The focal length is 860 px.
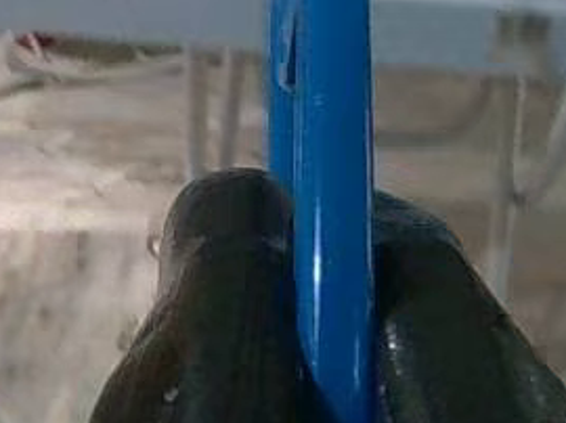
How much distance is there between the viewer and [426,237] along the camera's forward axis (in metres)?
0.08

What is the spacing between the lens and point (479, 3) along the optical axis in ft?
1.47

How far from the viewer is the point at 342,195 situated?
70 millimetres

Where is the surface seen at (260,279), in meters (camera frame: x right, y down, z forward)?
(-0.002, 0.005, 0.069)

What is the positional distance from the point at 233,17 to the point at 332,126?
0.39m

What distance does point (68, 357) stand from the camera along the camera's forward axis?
1192 millimetres

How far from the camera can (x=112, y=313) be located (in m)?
1.27

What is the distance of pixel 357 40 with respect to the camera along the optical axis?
0.07 meters

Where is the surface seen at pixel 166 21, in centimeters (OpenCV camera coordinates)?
(-6.3, -10.3, 45.1)

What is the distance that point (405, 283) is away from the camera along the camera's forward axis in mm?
70

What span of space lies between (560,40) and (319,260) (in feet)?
1.40

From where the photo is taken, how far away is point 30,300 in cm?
127.9

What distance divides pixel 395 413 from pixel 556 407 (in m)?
0.01

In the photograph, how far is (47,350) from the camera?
3.934 feet

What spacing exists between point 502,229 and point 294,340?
94.7 centimetres

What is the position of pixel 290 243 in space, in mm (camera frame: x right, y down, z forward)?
(1, 3, 76)

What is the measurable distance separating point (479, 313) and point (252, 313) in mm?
18
